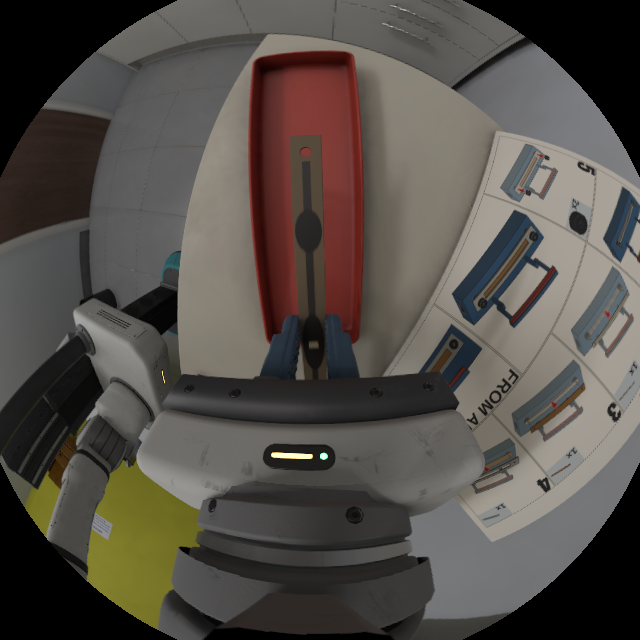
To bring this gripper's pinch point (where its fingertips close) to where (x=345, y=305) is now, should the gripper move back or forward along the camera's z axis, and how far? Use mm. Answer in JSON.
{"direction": "forward", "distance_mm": 68}

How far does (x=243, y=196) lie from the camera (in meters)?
0.18

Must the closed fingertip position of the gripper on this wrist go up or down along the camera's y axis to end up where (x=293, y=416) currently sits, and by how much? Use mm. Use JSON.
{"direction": "down", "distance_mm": 26}

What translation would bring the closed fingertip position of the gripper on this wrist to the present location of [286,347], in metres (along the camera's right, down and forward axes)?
(-0.014, 0.011, -0.045)

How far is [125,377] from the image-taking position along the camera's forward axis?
33.3cm

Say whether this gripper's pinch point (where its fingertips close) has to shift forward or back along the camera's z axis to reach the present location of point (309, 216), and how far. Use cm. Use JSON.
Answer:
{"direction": "back", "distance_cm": 4.1}

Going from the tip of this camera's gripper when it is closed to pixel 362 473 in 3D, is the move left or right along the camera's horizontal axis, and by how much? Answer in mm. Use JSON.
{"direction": "right", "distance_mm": 16}

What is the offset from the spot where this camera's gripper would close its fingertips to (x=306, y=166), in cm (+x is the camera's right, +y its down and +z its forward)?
(-0.3, -10.0, -5.6)

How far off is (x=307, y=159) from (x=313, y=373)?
0.538ft

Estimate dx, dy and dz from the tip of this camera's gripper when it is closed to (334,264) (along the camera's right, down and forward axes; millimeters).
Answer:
(20, -61, 47)

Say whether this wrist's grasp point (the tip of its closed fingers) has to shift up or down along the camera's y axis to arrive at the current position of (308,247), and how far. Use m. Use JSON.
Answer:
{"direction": "up", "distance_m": 0.052}

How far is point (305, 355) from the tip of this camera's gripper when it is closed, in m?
0.03

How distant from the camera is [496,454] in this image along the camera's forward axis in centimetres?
13.4

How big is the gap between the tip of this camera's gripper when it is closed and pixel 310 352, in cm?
2.2

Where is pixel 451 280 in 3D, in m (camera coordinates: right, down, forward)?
(0.148, -0.045, 0.204)

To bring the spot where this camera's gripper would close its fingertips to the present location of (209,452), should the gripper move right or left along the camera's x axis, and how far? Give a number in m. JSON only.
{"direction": "left", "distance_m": 0.026}

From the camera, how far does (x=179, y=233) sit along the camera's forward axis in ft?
3.02

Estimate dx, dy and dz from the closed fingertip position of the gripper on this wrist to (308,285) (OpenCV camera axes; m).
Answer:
(-0.003, -0.028, -0.020)

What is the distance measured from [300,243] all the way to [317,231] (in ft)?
0.04

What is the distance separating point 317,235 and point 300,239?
0.01m
